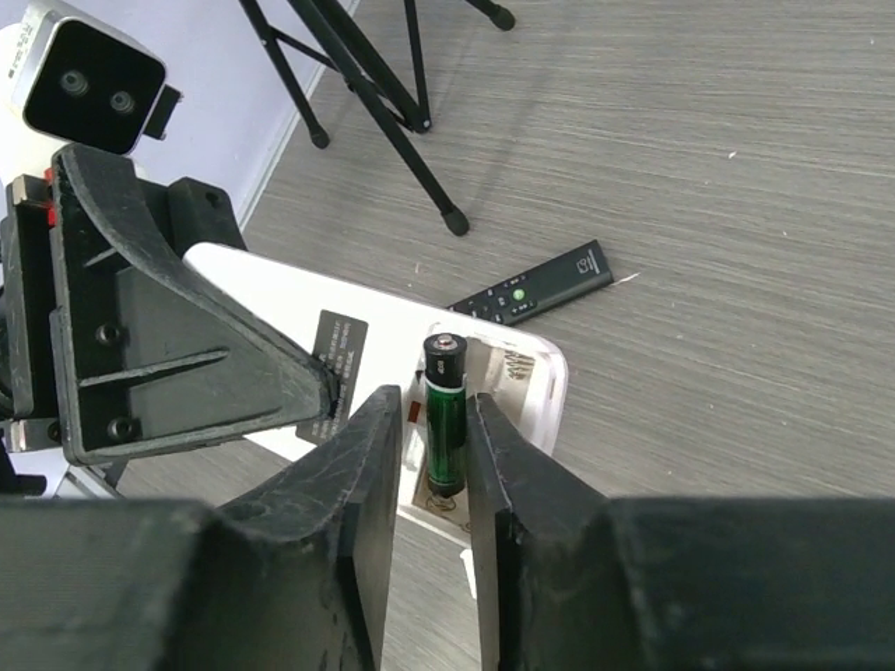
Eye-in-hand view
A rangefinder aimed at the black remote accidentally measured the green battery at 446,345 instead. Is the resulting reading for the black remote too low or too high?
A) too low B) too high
A
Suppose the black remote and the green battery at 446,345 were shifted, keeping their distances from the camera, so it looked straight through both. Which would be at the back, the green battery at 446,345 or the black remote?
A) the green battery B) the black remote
B
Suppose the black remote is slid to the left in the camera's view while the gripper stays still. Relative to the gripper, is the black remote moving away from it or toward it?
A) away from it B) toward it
B
